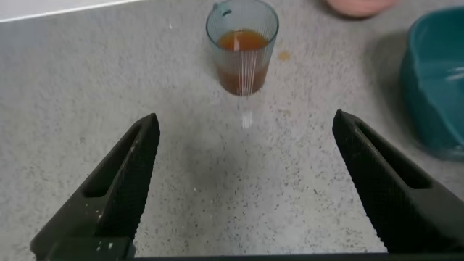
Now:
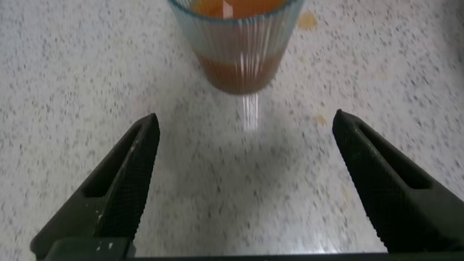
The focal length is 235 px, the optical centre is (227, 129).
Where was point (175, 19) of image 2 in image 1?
[202, 50]
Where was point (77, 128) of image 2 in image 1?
[138, 111]
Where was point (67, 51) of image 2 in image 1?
[134, 65]
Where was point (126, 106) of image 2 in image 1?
[170, 100]
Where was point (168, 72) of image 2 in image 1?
[197, 81]
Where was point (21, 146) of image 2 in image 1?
[102, 119]
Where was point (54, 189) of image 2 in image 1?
hidden
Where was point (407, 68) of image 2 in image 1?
[341, 86]
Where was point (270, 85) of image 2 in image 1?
[259, 91]
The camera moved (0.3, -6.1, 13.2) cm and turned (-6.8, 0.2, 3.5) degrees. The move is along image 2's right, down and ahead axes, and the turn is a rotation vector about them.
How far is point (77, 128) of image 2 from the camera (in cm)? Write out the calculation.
In image 1: (138, 111)
Lens distortion: small
With the camera's turn undone = (138, 111) rotated by (6.8, -0.2, -3.5) degrees = (134, 88)
Disparity in x = 134 - 77 = 57 px
Pixels from centre = 134 - 227 = -93 px
Depth = (focal length * move right - pixels from centre * move ahead) / disparity = (235 * 0.3 - (-93) * 13.2) / 57 = (70.5 - (-1227.6)) / 57 = 1298.1 / 57 = 22.8 cm
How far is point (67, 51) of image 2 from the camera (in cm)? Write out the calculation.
In image 1: (134, 65)
Lens distortion: small
With the camera's turn undone = (134, 65) rotated by (6.8, -0.2, -3.5) degrees = (125, 40)
Disparity in x = 125 - 67 = 58 px
Pixels from centre = 125 - 227 = -102 px
Depth = (focal length * move right - pixels from centre * move ahead) / disparity = (235 * 0.3 - (-102) * 13.2) / 58 = (70.5 - (-1346.4)) / 58 = 1416.9 / 58 = 24.4 cm
